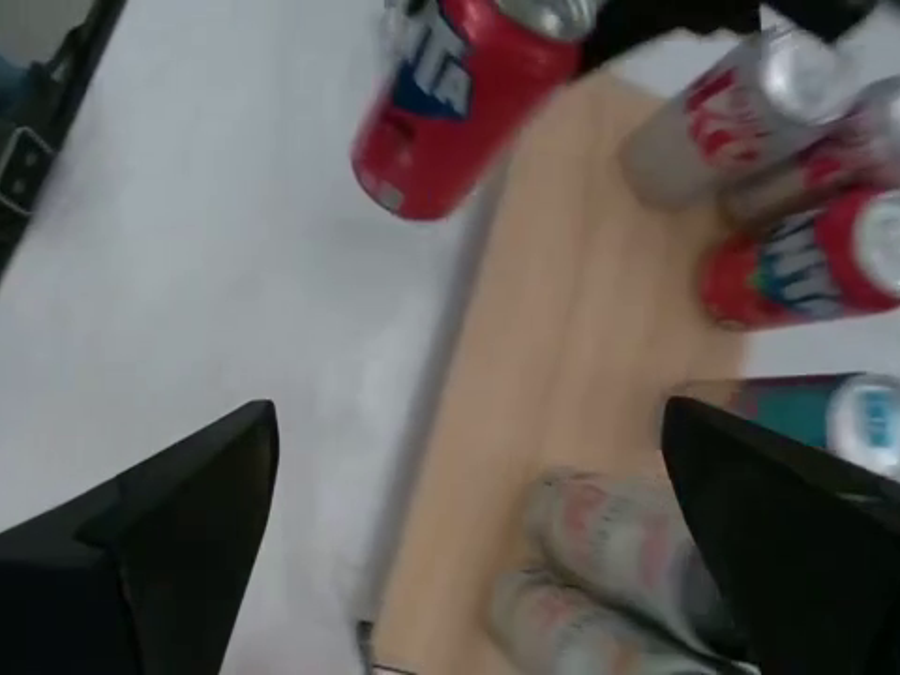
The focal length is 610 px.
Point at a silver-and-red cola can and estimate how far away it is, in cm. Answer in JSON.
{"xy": [767, 100], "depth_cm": 29.6}
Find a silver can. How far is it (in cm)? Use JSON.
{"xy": [897, 147], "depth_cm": 30.7}
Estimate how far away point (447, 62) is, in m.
0.23
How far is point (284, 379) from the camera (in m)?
0.40
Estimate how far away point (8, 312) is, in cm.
36.8
